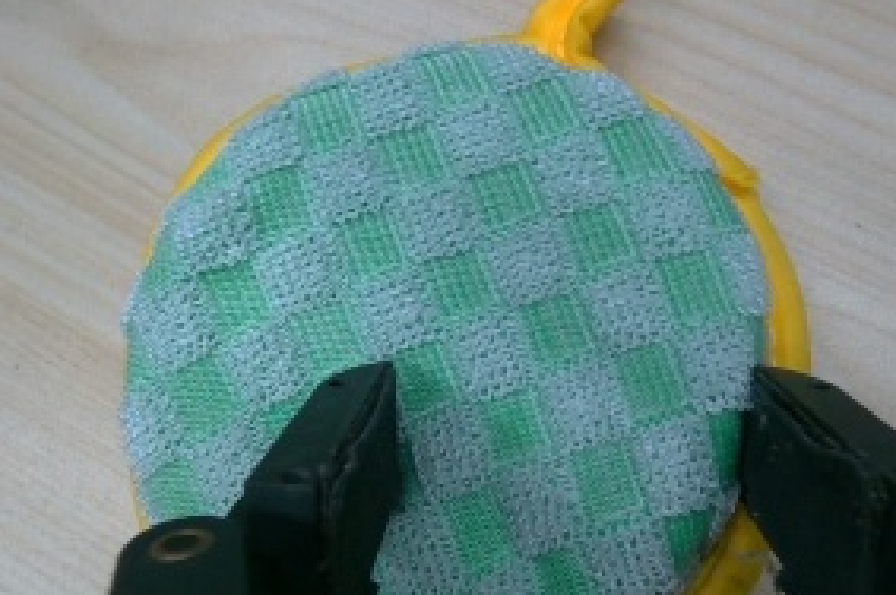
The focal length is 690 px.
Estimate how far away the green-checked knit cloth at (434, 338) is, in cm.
11.1
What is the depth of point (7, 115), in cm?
15.0
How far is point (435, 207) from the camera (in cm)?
11.0
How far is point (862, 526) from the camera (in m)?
0.067
